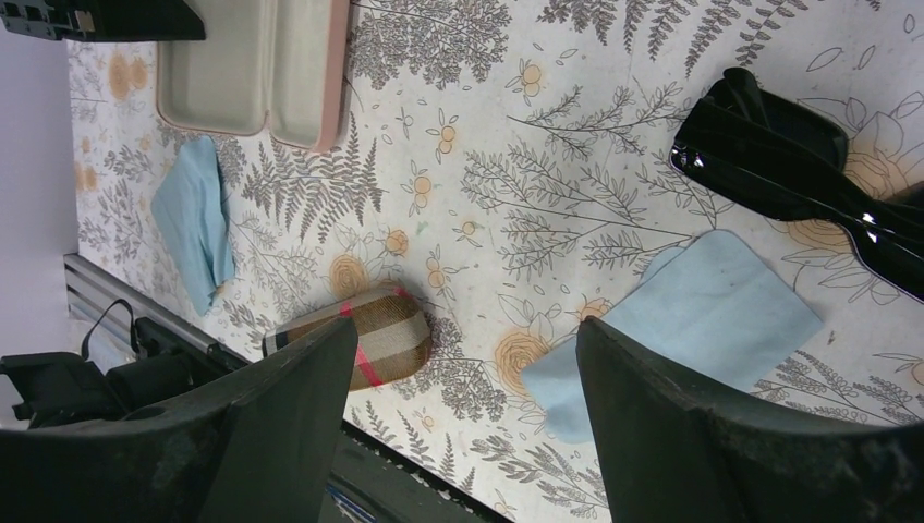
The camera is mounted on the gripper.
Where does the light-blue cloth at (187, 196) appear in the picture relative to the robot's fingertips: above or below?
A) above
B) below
A
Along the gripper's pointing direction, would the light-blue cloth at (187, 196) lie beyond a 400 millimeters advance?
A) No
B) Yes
A
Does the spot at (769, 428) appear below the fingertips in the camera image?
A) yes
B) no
A
